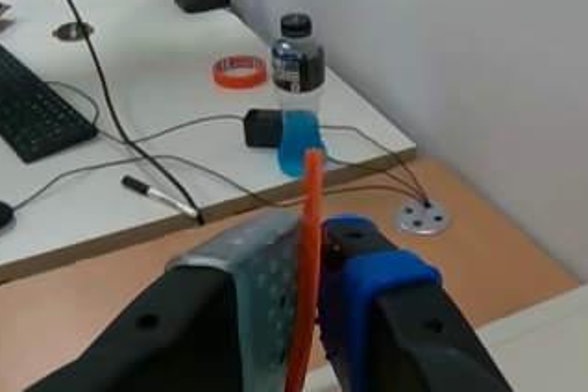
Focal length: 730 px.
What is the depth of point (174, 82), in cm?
123.2
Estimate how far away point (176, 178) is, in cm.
100.7
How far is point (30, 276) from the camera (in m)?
0.875
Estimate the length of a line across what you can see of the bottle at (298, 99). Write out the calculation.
Actual size ≈ 22.7 cm
Edges: (298, 13), (298, 176)
Size in the image = 176 − 13 = 163 px
